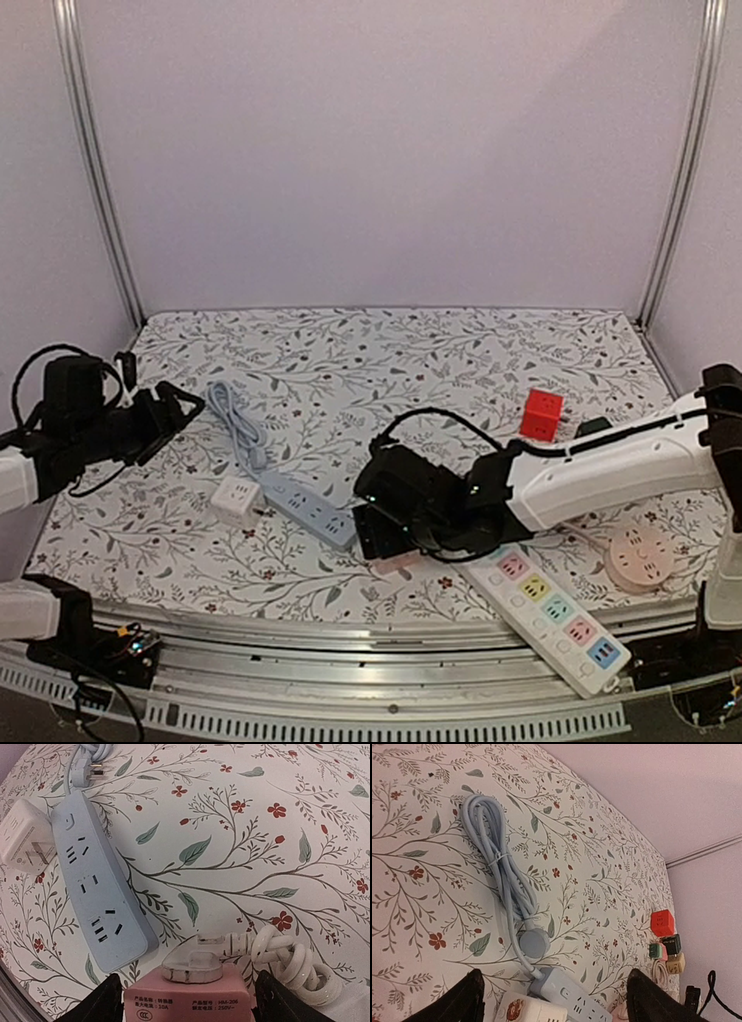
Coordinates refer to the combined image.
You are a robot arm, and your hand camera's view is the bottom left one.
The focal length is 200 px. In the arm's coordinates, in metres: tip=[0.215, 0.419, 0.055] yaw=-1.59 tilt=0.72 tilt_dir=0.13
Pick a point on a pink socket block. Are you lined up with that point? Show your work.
Pink socket block: pixel (188, 1001)
Where the gripper would land if lowered straight down: (188, 983)
Gap right in the image ≈ 0.003 m
Gap up in the image ≈ -0.004 m
Image right, in the arm's axes = (cos(yaw), sin(yaw)) = (cos(-1.59), sin(-1.59)) = (-0.019, -1.000)
Image up, in the arm's axes = (-sin(yaw), cos(yaw)) = (1.000, -0.019)
Move = gap right × image right + gap up × image up = 0.003 × (-0.019, -1.000) + (-0.004) × (1.000, -0.019) = (-0.004, -0.003) m
Target = tip + move = (0.215, 0.419) + (-0.004, -0.003) = (0.211, 0.416) m
Distance to move = √((-0.004)² + (-0.003)²) = 0.005 m
Lined up (within 0.02 m)? 0.005 < 0.02, so yes
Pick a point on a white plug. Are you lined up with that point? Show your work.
White plug: pixel (193, 967)
Where the gripper would land if lowered straight down: (188, 983)
Gap right in the image ≈ 0.005 m
Gap up in the image ≈ 0.010 m
Image right, in the arm's axes = (cos(yaw), sin(yaw)) = (cos(-1.59), sin(-1.59)) = (-0.019, -1.000)
Image up, in the arm's axes = (-sin(yaw), cos(yaw)) = (1.000, -0.019)
Move = gap right × image right + gap up × image up = 0.005 × (-0.019, -1.000) + 0.010 × (1.000, -0.019) = (0.010, -0.005) m
Target = tip + move = (0.215, 0.419) + (0.010, -0.005) = (0.225, 0.414) m
Distance to move = √(0.010² + (-0.005)²) = 0.011 m
Lined up (within 0.02 m)? 0.011 < 0.02, so yes
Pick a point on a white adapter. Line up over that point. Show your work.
White adapter: pixel (24, 837)
Where the gripper would land if lowered straight down: (188, 983)
Gap right in the image ≈ -0.149 m
Gap up in the image ≈ 0.105 m
Image right, in the arm's axes = (cos(yaw), sin(yaw)) = (cos(-1.59), sin(-1.59)) = (-0.019, -1.000)
Image up, in the arm's axes = (-sin(yaw), cos(yaw)) = (1.000, -0.019)
Move = gap right × image right + gap up × image up = -0.149 × (-0.019, -1.000) + 0.105 × (1.000, -0.019) = (0.108, 0.147) m
Target = tip + move = (0.215, 0.419) + (0.108, 0.147) = (0.323, 0.566) m
Distance to move = √(0.108² + 0.147²) = 0.182 m
Already lined up (within 0.02 m)? 0.182 ≥ 0.02, so no
